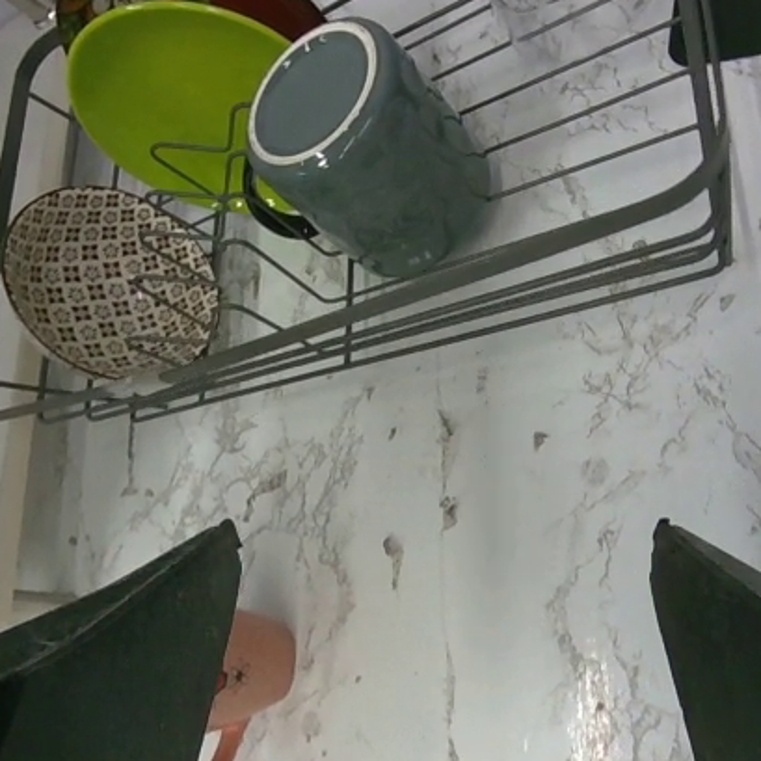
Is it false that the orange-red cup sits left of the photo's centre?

no

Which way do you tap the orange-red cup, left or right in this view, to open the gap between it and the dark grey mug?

left

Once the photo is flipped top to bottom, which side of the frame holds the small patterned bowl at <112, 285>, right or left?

left

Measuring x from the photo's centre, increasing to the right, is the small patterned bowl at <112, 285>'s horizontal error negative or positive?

negative

